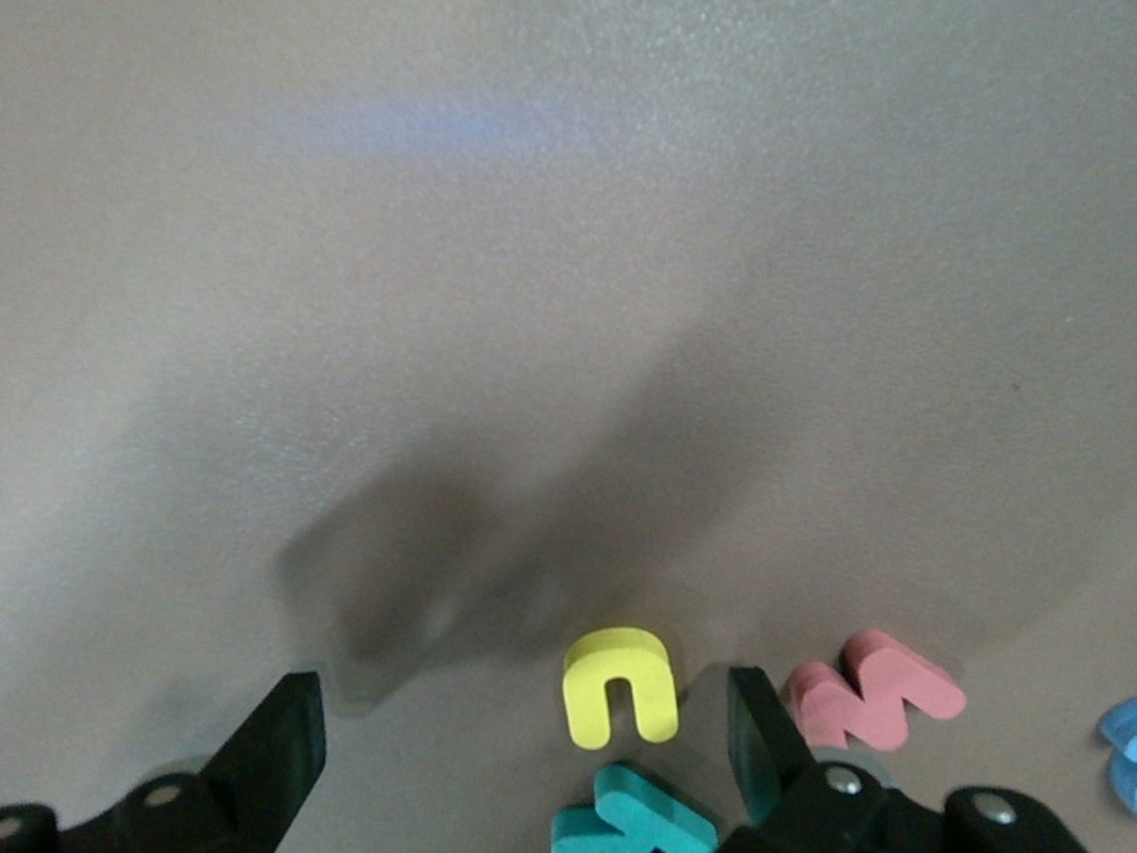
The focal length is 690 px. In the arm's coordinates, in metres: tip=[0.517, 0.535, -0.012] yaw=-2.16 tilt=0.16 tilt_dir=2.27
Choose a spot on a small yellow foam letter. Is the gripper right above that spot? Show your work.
Small yellow foam letter: at (606, 656)
Spot straight below the gripper: (527, 679)
Gap right in the image ≈ 0.019 m
Gap up in the image ≈ 0.016 m
Image right, in the arm's axes = (cos(yaw), sin(yaw)) = (cos(-2.16), sin(-2.16)) = (-0.556, -0.831)
Image up, in the arm's axes = (-sin(yaw), cos(yaw)) = (0.831, -0.556)
Move = gap right × image right + gap up × image up = 0.019 × (-0.556, -0.831) + 0.016 × (0.831, -0.556) = (0.003, -0.025) m
New position = tip + move = (0.517, 0.535) + (0.003, -0.025) = (0.520, 0.510) m
Distance to move = √(0.003² + (-0.025)²) = 0.025 m
Lined up (within 0.02 m)? 0.025 ≥ 0.02, so no
